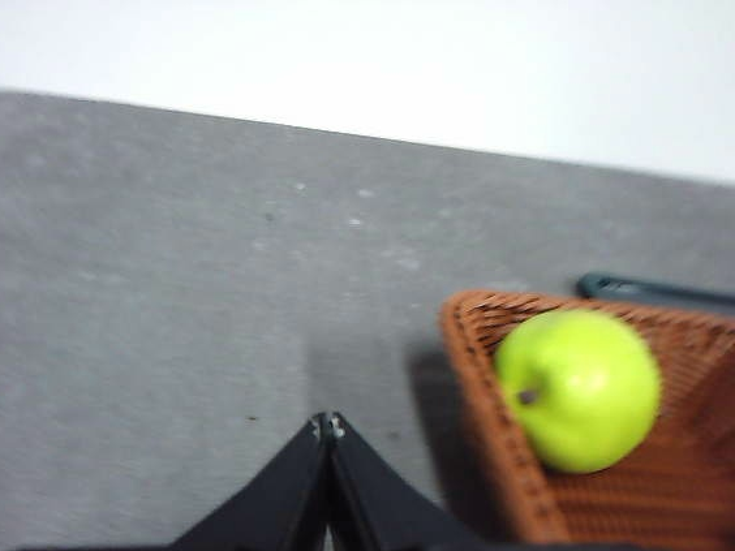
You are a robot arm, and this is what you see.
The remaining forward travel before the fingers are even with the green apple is 0.11 m.
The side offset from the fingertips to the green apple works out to 0.10 m to the right.
